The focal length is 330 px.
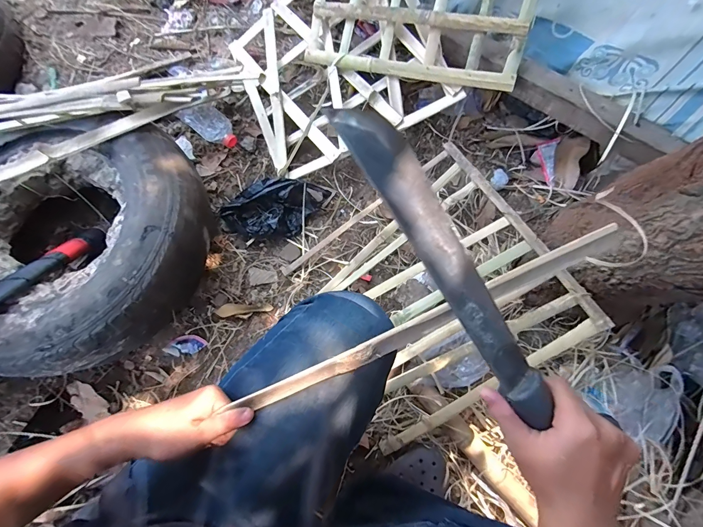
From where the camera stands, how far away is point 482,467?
67.1 centimetres

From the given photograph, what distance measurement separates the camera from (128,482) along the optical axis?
0.400m

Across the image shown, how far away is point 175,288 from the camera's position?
2.250 feet

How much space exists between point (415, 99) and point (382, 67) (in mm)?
234

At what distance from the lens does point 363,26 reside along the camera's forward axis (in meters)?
1.142

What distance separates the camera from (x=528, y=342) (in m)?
0.791

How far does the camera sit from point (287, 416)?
351mm

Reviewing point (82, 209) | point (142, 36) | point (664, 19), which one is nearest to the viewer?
point (664, 19)

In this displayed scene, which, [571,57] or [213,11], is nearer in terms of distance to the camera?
[571,57]

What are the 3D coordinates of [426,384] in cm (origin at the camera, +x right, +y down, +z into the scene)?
(15.8, 25.5, 70.6)

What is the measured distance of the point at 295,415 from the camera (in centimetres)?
35.2

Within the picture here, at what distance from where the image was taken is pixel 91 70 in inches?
40.58

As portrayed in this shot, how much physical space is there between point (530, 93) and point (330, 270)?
0.620 m

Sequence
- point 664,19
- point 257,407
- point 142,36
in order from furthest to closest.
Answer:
point 142,36, point 664,19, point 257,407

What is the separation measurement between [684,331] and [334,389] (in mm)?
858

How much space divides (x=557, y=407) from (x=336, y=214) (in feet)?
2.280

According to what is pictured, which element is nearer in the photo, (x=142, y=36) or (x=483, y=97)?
(x=483, y=97)

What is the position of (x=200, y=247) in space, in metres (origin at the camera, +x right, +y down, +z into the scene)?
(-0.332, -0.034, 0.735)

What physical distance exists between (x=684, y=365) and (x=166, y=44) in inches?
65.39

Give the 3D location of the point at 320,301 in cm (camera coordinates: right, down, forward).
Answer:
(-3.8, 4.7, 41.0)

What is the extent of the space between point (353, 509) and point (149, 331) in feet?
1.692

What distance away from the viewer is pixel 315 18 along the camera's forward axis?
879mm
